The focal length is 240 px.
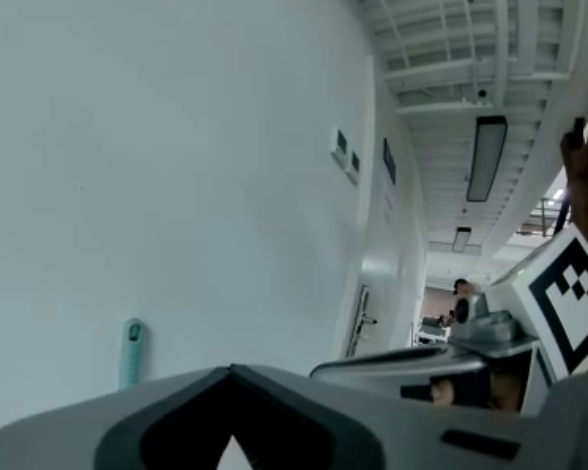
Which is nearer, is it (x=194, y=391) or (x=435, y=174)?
(x=194, y=391)

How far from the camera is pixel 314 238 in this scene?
576 millimetres

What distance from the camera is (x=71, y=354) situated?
157 mm

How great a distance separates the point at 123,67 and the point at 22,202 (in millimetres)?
193

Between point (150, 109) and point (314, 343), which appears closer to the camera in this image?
point (150, 109)

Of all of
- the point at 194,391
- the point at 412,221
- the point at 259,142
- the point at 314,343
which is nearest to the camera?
the point at 194,391

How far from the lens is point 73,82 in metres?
0.155

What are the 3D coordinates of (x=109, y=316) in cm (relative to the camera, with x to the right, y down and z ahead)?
(-19.4, 8.9, 19.6)

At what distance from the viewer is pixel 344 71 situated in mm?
781

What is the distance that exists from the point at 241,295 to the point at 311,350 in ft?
1.100

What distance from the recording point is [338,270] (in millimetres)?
707

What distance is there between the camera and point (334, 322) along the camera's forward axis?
720 millimetres

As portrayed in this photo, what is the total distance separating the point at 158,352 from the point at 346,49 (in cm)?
111.8

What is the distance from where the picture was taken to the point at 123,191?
213 millimetres

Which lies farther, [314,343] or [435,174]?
[435,174]

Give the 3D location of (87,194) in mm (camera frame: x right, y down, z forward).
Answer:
(-202, -44, 179)

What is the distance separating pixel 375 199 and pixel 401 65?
116.0 centimetres

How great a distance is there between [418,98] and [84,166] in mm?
2145

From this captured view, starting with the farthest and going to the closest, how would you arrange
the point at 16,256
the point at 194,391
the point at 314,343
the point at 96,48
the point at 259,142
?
1. the point at 314,343
2. the point at 259,142
3. the point at 96,48
4. the point at 16,256
5. the point at 194,391

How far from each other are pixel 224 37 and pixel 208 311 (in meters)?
0.455

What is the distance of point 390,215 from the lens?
1249 mm

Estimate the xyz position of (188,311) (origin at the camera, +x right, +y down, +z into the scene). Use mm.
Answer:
(-138, 104, 286)

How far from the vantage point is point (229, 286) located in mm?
349
